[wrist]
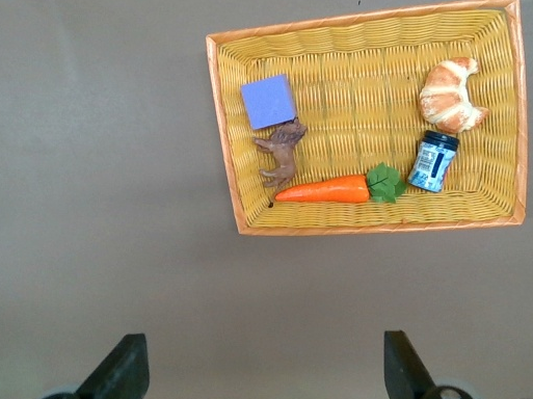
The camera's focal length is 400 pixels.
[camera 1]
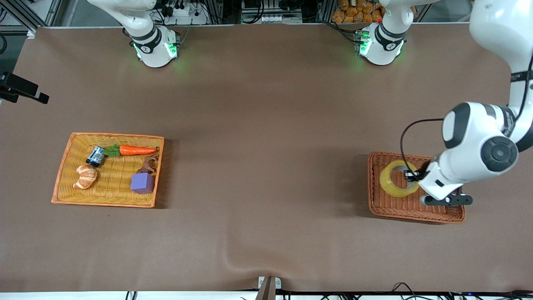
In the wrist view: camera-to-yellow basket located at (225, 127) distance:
22 in
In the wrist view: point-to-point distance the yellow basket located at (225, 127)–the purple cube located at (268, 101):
3 in
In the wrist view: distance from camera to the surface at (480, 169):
22 in
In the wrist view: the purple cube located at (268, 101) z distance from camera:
21 in
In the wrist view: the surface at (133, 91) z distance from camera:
25 in
